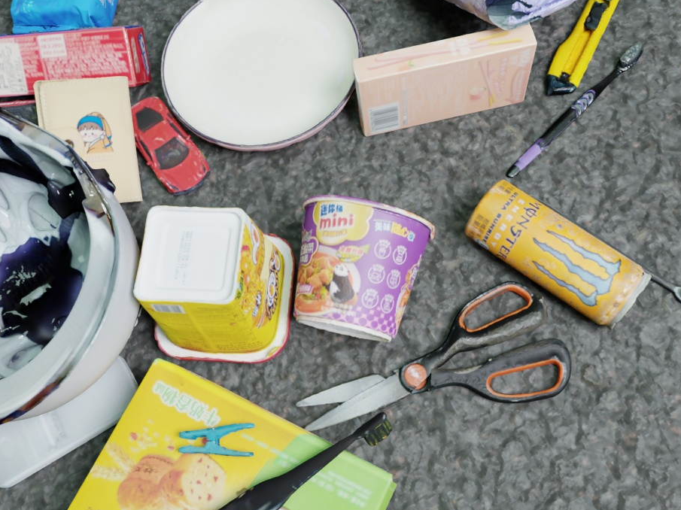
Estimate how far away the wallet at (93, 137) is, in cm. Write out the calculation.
Edge pixels: (119, 76), (120, 202)
Actual size across the view ≈ 11.5 cm
Size in the image = √((120 − 119)² + (202 − 76)²) = 126 px
Focal length ≈ 690 px
Distance = focal length × actual size / size in the image = 690 × 11.5 / 126 = 63.0 cm
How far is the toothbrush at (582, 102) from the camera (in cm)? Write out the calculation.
Edge pixels: (509, 177), (642, 45)
Actual size across the view ≈ 17.4 cm
Size in the image = √((642 − 509)² + (177 − 45)²) = 187 px
Distance = focal length × actual size / size in the image = 690 × 17.4 / 187 = 64.2 cm
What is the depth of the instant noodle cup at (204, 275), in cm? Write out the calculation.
Edge pixels: (134, 284), (293, 284)
Actual size across the view ≈ 12.8 cm
Size in the image = 293 − 134 = 159 px
Distance = focal length × actual size / size in the image = 690 × 12.8 / 159 = 55.5 cm
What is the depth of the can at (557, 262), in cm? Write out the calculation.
Edge pixels: (479, 201), (634, 303)
Actual size across the view ≈ 15.5 cm
Size in the image = √((634 − 479)² + (303 − 201)²) = 186 px
Distance = focal length × actual size / size in the image = 690 × 15.5 / 186 = 57.5 cm
